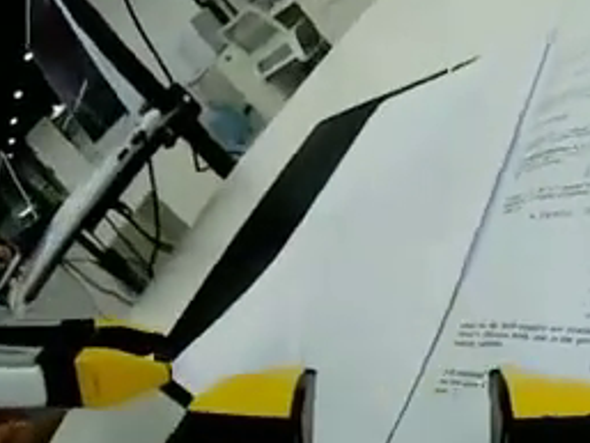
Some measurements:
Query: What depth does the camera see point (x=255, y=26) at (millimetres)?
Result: 3195 millimetres, roughly.
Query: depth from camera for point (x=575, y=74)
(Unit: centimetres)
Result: Maybe 22.6 centimetres.
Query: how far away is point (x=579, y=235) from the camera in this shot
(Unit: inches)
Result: It's about 6.3 inches away.
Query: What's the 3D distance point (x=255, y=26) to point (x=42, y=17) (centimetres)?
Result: My estimate is 287.1 centimetres.
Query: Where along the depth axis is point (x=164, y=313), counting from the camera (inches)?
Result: Roughly 18.3 inches from the viewpoint.
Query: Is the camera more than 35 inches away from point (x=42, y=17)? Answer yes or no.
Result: No
